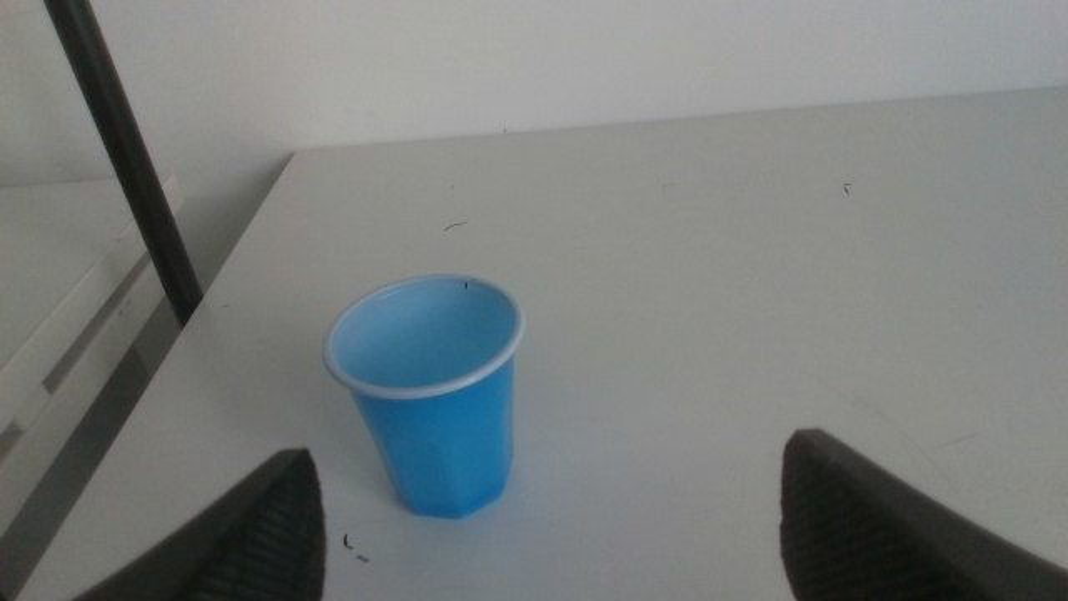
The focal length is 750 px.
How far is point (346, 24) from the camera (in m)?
0.592
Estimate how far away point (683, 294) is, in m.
0.427
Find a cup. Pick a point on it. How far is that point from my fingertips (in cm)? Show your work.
Where the fingertips would meet: pixel (558, 497), depth ≈ 11.9 cm
Cup: pixel (421, 344), depth ≈ 32.5 cm
Forward = object depth - fingertip depth = 32.5 - 11.9 = 20.6 cm
Right of the fingertips ≈ -5.2 cm
Down from the fingertips ≈ -1.2 cm
Total distance = sqrt(forward^2 + right^2 + down^2) = sqrt(20.6^2 + (-5.2)^2 + (-1.2)^2) = 21.3 cm
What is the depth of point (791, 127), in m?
0.611
